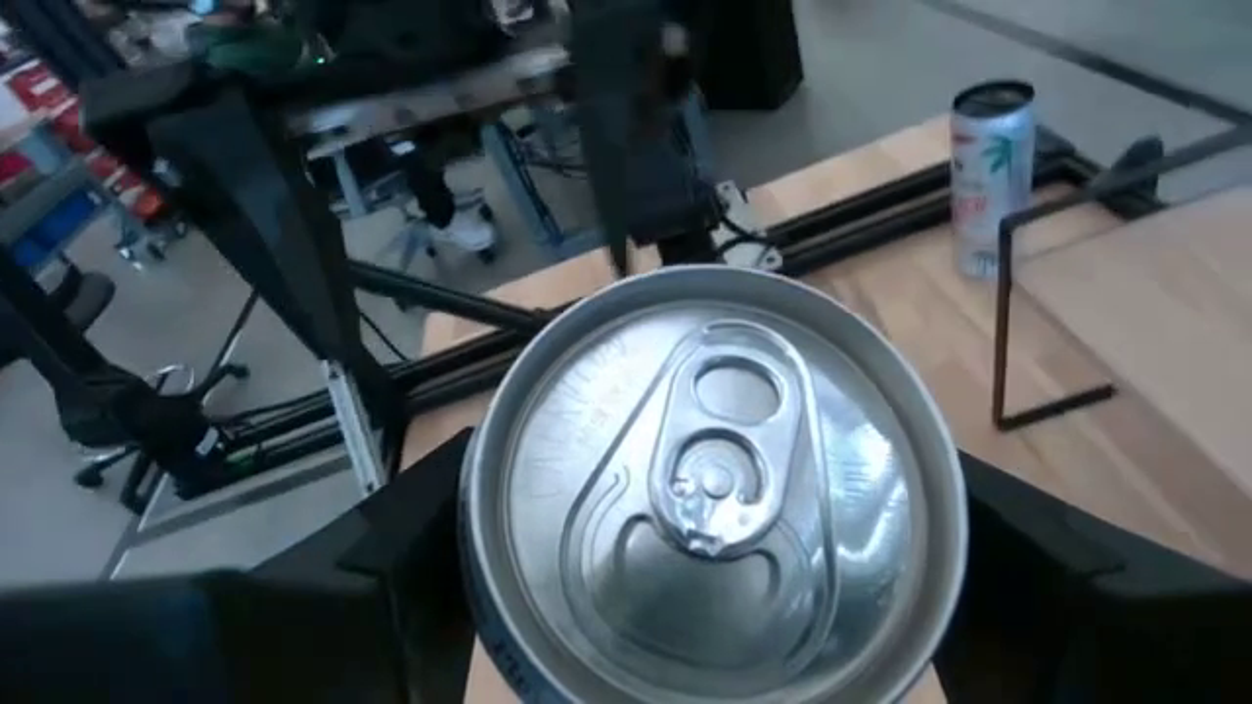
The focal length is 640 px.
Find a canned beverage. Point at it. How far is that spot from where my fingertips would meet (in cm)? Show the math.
Where the fingertips would meet: pixel (685, 458), depth ≈ 10.9 cm
Canned beverage: pixel (715, 489), depth ≈ 7.3 cm
Forward = object depth - fingertip depth = 7.3 - 10.9 = -3.6 cm
Right of the fingertips ≈ 0.0 cm
Down from the fingertips ≈ -0.3 cm
Straight-line distance = √(forward² + right² + down²) = √((-3.6)² + 0.0² + (-0.3)²) = 3.6 cm
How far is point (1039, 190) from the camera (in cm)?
58.0
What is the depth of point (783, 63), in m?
2.696
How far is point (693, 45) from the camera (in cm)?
21.5
